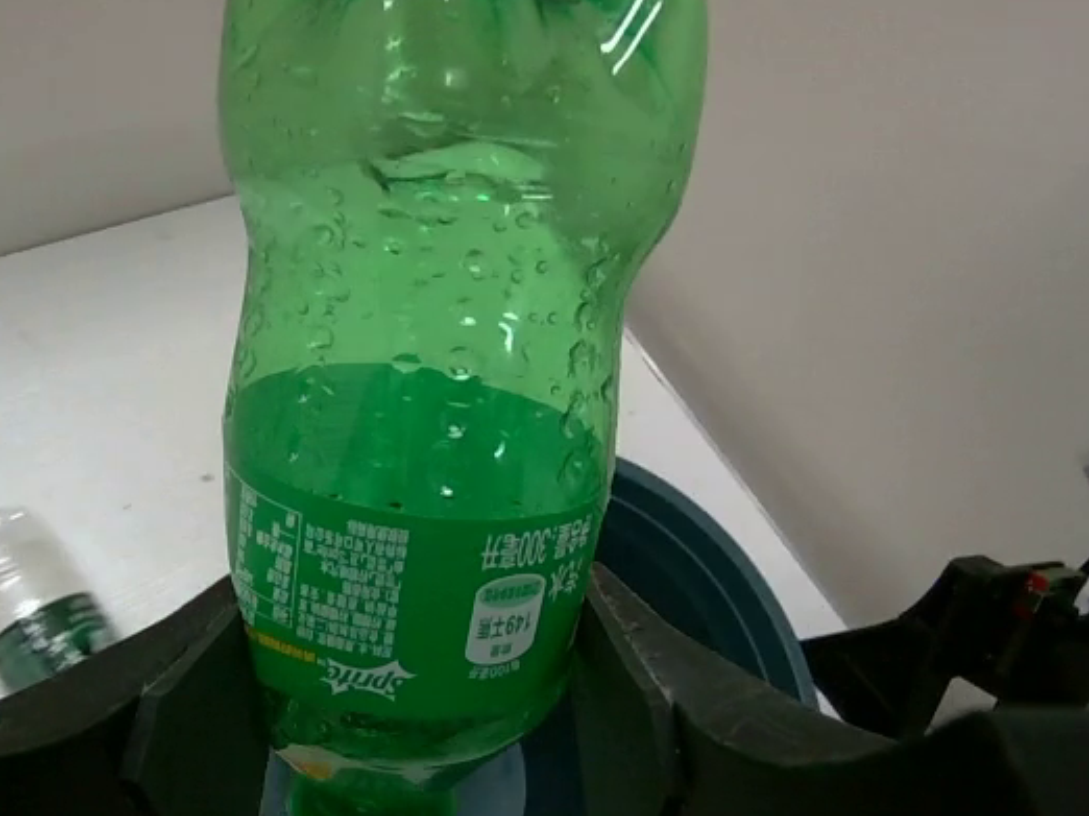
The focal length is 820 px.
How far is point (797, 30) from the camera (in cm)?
56.3
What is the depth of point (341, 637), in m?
0.106
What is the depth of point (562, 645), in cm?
11.9
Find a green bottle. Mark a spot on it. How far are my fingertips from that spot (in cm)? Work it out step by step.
Where the fingertips would meet: pixel (428, 578), depth ~ 14.9 cm
Green bottle: pixel (432, 397), depth ~ 10.0 cm
Forward = object depth - fingertip depth = 10.0 - 14.9 = -4.9 cm
Right of the fingertips ~ 0.2 cm
Down from the fingertips ~ -2.7 cm
Total distance = sqrt(forward**2 + right**2 + down**2) = sqrt((-4.9)**2 + 0.2**2 + (-2.7)**2) = 5.6 cm
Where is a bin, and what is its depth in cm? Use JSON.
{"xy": [724, 604], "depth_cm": 38.1}
